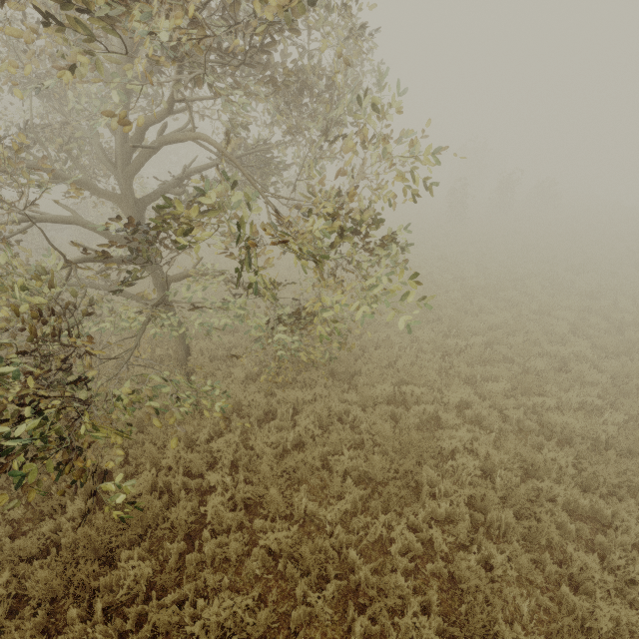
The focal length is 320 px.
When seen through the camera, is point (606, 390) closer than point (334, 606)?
No

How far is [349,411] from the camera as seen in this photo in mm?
7566

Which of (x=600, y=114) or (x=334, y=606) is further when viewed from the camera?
(x=600, y=114)

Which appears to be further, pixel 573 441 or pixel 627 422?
pixel 627 422

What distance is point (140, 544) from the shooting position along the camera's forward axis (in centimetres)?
516

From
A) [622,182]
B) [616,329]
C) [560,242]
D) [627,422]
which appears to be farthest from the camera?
[622,182]

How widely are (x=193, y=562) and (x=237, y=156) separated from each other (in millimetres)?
7642

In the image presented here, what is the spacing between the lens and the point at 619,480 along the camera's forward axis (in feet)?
18.7

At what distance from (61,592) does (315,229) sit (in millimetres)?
5908

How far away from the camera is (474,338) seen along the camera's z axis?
9.76 meters

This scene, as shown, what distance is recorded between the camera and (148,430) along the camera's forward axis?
23.0ft

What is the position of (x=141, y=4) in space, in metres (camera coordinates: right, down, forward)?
(-1.41, -2.50, 2.54)

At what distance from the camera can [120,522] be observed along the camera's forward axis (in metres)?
5.38

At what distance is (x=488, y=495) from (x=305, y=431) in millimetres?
3517

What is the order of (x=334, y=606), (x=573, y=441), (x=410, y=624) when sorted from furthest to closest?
(x=573, y=441) > (x=334, y=606) > (x=410, y=624)

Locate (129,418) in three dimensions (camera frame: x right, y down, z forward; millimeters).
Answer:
(-4123, 2153, 6926)

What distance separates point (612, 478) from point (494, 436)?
77.4 inches

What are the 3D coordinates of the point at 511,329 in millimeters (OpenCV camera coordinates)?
(6302, 344, 10477)

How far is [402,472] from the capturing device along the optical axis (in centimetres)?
593

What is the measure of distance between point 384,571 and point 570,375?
7150 mm
